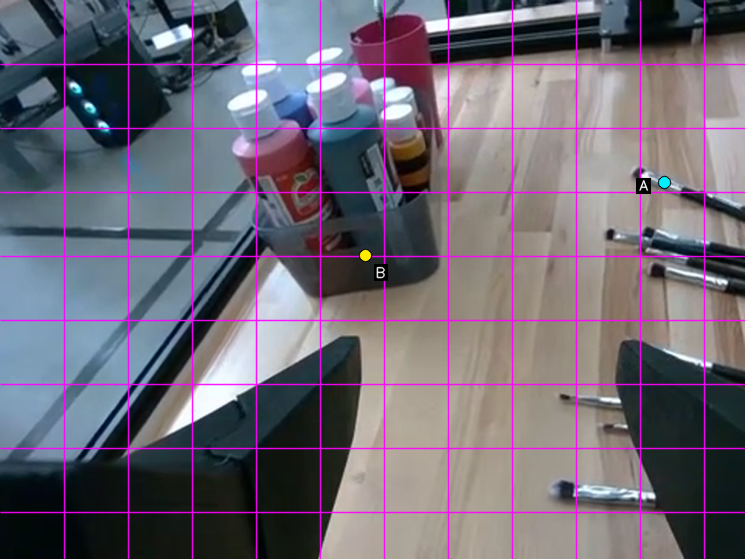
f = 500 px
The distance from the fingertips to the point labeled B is 29 cm.
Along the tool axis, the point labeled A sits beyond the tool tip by 34 cm.
